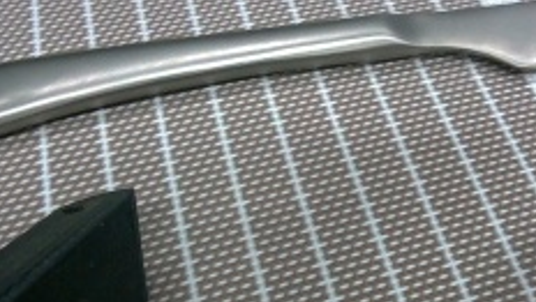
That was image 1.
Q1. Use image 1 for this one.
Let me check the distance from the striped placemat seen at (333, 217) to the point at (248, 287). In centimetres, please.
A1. around 2.3 centimeters

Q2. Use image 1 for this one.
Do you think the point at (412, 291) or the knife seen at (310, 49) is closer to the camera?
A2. the point at (412, 291)

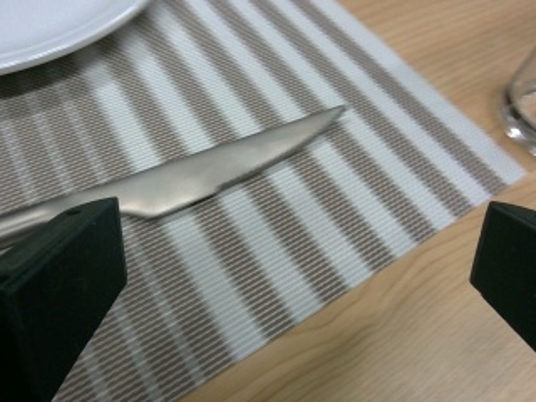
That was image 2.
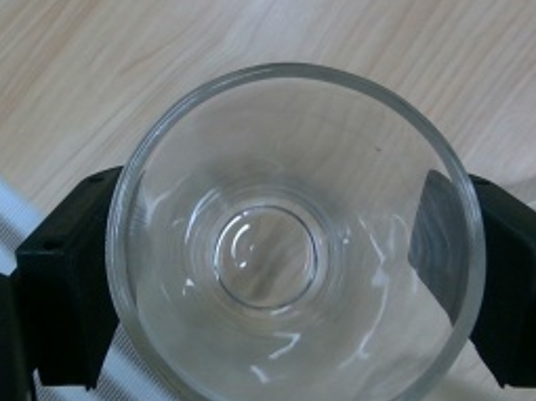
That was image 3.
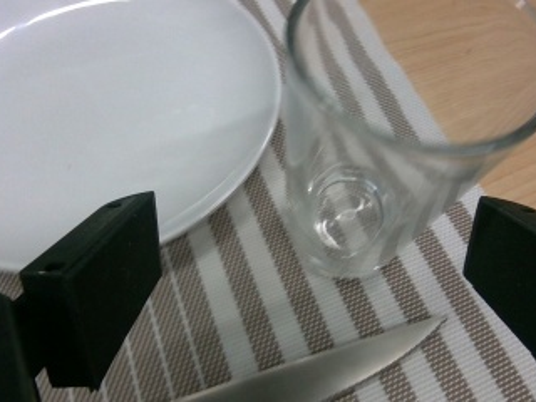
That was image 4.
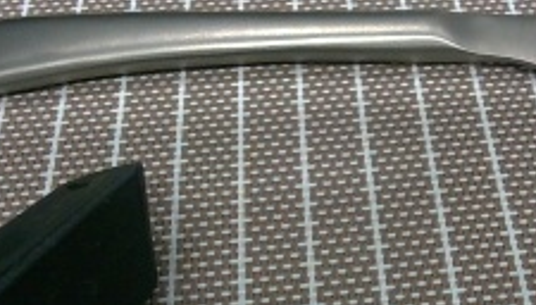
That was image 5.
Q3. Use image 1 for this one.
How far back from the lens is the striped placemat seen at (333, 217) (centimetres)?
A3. around 10.4 centimeters

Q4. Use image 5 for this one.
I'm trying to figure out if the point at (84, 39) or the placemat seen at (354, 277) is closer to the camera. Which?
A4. the placemat seen at (354, 277)

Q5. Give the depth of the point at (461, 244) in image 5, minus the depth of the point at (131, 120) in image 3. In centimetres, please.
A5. -14.8 centimeters

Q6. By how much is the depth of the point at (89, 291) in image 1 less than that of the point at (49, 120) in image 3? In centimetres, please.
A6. 16.9 centimeters

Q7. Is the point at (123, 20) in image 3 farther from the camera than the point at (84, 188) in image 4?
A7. yes

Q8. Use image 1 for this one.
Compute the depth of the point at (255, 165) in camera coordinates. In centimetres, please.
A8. around 11.2 centimeters

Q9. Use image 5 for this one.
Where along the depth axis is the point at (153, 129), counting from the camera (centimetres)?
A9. around 11.4 centimeters

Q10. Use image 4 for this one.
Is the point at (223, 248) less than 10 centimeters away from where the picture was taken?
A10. no

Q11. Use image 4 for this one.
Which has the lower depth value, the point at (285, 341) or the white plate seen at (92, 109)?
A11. the point at (285, 341)

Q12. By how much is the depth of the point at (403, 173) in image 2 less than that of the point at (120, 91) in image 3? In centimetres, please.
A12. 8.6 centimeters

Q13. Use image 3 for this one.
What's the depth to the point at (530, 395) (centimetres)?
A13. around 21.5 centimeters

